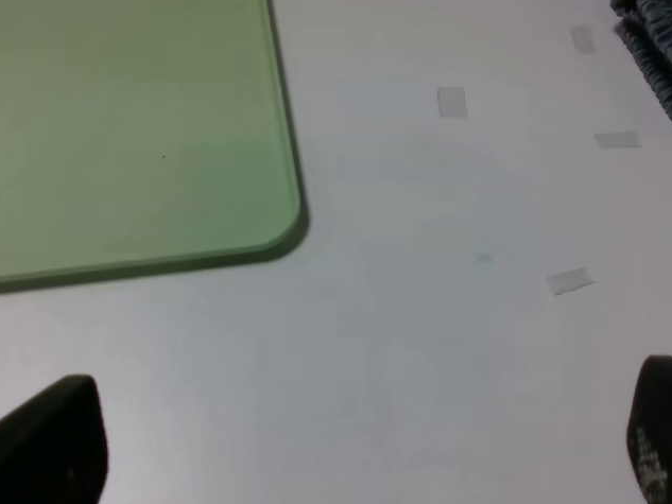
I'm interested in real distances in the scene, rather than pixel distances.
> Say how far the point at (x=323, y=271) is from the point at (x=401, y=129). Tell me briefly.
roughly 129 millimetres
> Say how far the point at (x=63, y=319) is from the point at (x=223, y=244). Tell me briefly.
roughly 101 millimetres
> Say how far the point at (x=150, y=118) is from the point at (x=560, y=342). Tell me briefly.
roughly 305 millimetres
> Estimate the distance from the camera to the point at (x=323, y=271). Tell me briefly.
Close to 401 millimetres.
